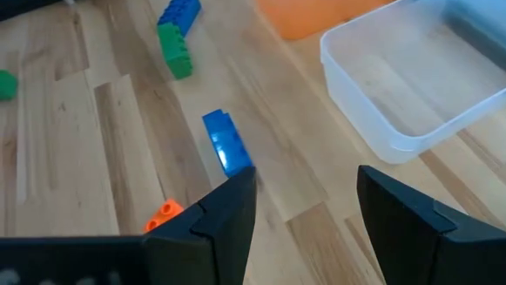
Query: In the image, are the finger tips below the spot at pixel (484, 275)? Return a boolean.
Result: False
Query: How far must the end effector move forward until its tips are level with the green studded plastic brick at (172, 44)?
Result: ~23.2 centimetres
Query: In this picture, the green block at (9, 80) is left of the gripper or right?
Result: Left
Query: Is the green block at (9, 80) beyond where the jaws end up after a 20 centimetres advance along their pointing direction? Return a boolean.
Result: True
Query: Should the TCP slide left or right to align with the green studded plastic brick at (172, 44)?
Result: Left
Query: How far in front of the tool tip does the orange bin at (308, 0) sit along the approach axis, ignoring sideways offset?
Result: ~23.4 centimetres
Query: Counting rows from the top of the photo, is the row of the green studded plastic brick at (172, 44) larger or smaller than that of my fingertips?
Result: Smaller
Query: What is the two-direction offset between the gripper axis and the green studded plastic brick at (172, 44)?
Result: Left 13.6 centimetres; up 3.3 centimetres
